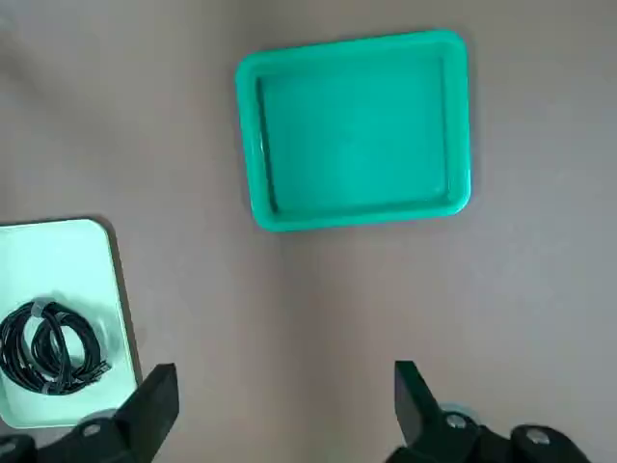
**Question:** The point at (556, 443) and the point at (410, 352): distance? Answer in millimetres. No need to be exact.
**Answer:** around 580 millimetres

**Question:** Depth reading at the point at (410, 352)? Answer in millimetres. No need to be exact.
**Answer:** around 634 millimetres

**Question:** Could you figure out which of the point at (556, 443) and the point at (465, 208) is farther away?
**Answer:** the point at (465, 208)

